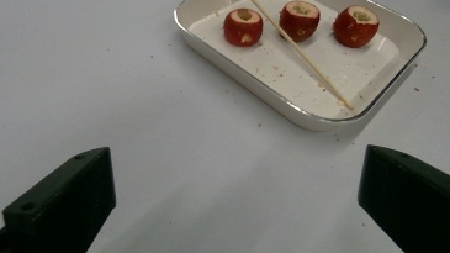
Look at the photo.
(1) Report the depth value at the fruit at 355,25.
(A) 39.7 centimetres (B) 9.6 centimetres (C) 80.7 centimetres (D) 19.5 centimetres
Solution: D
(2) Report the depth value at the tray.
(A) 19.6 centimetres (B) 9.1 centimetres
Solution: A
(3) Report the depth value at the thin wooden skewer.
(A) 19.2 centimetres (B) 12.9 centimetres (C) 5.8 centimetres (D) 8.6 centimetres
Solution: A
